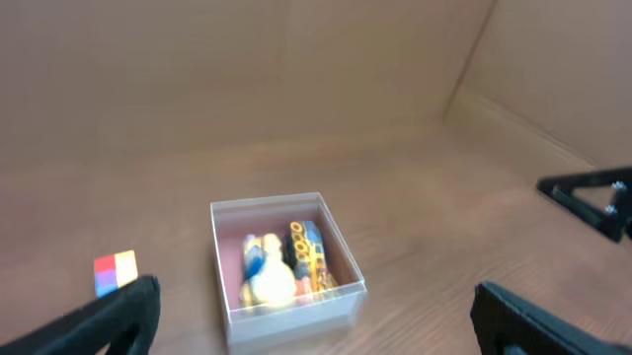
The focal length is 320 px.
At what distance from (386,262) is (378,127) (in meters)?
0.510

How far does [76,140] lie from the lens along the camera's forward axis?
0.616 m

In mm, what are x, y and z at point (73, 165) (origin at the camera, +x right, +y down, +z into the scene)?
(-494, -27, 642)

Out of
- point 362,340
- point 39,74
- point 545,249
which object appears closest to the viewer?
point 362,340

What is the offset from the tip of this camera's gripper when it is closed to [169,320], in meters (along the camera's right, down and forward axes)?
(-0.215, 0.174, 0.369)

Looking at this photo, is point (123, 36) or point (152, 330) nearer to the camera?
point (152, 330)

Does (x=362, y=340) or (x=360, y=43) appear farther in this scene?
(x=360, y=43)

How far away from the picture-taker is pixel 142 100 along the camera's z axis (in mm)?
631

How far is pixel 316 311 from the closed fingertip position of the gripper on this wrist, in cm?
35.5

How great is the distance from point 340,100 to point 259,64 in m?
0.257

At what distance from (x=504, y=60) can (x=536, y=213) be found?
0.452 metres

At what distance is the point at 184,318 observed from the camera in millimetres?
471

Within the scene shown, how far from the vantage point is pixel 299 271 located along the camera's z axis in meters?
0.501

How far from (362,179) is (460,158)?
1.314ft

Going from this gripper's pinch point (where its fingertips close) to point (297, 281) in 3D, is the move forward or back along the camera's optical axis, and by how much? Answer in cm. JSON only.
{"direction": "forward", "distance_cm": 40.1}

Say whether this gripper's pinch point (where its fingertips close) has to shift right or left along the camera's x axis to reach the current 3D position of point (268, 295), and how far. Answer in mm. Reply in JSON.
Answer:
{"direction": "left", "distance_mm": 70}

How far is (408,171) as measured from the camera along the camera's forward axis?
91.6 cm

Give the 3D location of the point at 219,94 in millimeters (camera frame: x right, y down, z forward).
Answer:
(-215, -186, 703)

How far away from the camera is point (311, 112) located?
85.3 cm

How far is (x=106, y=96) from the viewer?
597 millimetres

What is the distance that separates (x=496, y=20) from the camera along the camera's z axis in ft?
3.053

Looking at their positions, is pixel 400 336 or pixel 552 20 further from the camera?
pixel 552 20

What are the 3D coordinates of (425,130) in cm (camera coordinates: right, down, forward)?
(37.8, -16.9, 112.8)

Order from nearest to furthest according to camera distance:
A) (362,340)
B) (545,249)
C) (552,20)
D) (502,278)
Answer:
(362,340) → (502,278) → (545,249) → (552,20)

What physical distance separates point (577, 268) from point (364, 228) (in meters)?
0.483

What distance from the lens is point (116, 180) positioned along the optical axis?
0.680 m

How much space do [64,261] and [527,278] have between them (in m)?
0.854
